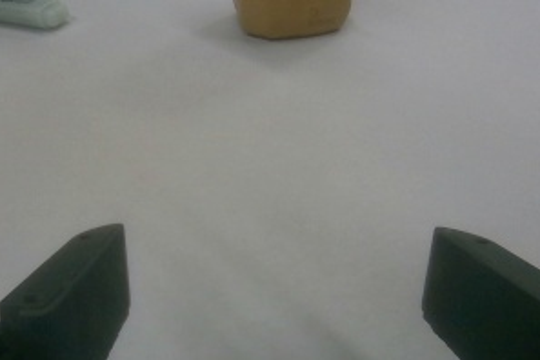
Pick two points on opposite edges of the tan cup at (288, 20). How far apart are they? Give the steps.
Real size ~ 7.0 cm
Opposite edges: (239, 20), (344, 20)
Apparent size = 344 - 239 = 105 px
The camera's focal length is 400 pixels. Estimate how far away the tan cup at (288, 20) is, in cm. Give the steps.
Distance from the camera = focal length * real size / apparent size = 400 * 7.0 / 105 = 26.7 cm
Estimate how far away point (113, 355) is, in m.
0.132
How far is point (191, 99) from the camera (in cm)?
22.4
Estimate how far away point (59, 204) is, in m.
0.176
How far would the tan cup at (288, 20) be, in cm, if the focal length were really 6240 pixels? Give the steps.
Distance from the camera = focal length * real size / apparent size = 6240 * 7.0 / 105 = 416.0 cm
